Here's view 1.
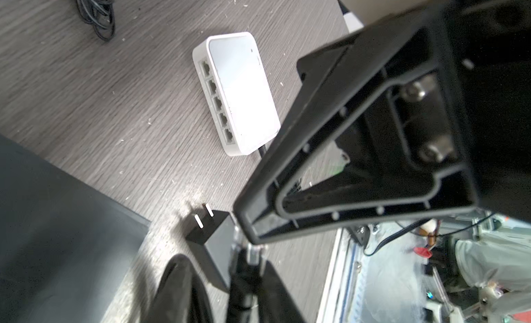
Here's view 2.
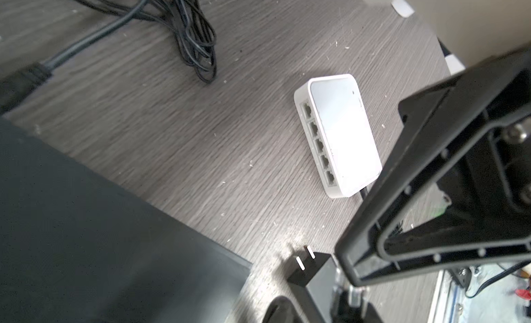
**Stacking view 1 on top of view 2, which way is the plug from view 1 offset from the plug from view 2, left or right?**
Left

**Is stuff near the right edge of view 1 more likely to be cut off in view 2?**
Yes

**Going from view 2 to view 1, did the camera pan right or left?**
Right

